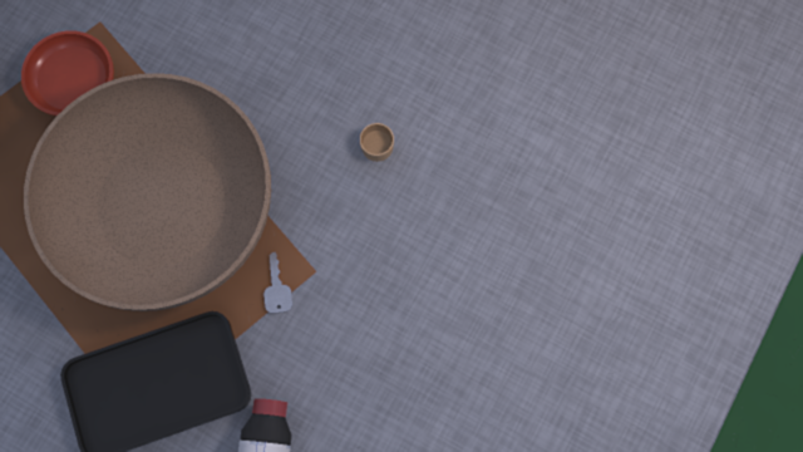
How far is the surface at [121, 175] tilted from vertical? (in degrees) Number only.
90
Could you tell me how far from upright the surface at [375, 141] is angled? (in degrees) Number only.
90
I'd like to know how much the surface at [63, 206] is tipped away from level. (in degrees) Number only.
36
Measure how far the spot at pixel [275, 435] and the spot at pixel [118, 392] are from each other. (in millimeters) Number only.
158
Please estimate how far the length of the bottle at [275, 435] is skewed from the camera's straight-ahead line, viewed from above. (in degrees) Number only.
5
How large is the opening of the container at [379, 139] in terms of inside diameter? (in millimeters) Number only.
30
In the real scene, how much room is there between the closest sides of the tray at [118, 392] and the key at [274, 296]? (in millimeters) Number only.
35
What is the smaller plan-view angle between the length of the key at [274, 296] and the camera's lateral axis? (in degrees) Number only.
83
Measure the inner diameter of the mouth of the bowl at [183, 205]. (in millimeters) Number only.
213
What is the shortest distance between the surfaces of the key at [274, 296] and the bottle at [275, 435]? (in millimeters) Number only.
81
